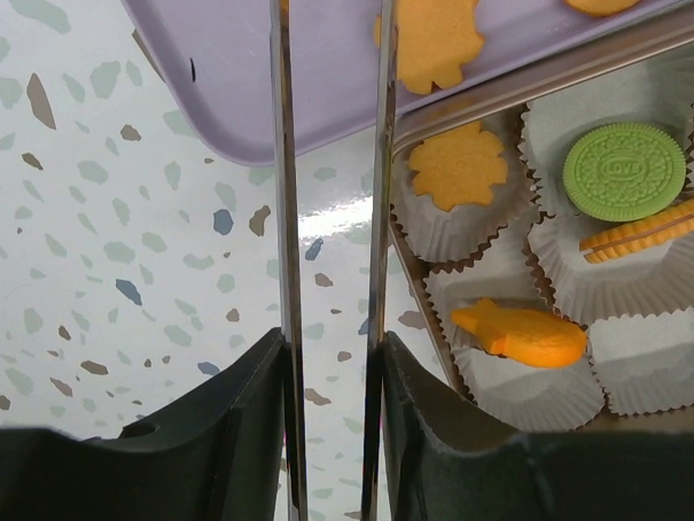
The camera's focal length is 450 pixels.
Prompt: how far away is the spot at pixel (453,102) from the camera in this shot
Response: About 17.5 centimeters.

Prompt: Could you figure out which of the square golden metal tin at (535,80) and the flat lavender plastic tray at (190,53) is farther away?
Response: The flat lavender plastic tray.

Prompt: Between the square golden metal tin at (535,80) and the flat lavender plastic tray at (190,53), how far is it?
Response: About 15.4 centimeters.

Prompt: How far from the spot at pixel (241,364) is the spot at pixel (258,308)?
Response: About 17.1 centimeters.

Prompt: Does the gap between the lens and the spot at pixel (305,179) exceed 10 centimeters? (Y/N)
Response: Y.

